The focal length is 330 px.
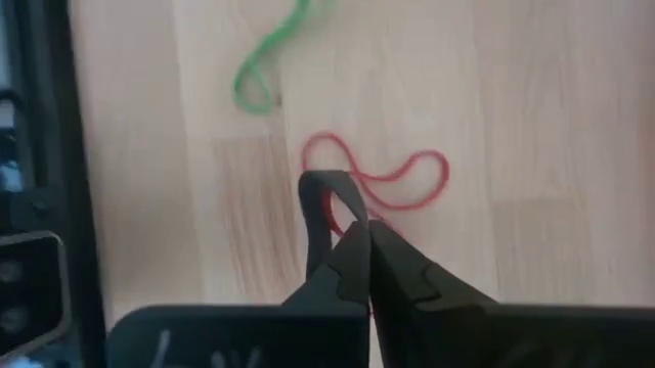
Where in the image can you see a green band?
[268,43]

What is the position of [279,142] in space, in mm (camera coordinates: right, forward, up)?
(-21, 154, 19)

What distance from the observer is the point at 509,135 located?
0.157 m

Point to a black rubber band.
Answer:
(328, 194)

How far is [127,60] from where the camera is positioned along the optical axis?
152mm

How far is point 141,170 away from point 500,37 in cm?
17.9

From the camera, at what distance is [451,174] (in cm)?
15.6

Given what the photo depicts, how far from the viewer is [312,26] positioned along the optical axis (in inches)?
6.03

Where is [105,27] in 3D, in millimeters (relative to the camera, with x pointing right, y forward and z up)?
(-101, 151, 72)

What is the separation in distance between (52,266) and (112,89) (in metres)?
0.080

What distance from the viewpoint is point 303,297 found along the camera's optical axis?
6.0 centimetres

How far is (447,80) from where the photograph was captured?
155mm

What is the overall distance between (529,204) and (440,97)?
0.219 feet

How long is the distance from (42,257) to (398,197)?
15.0 cm

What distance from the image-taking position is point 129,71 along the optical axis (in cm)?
15.2

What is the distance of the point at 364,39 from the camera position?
15.4 centimetres
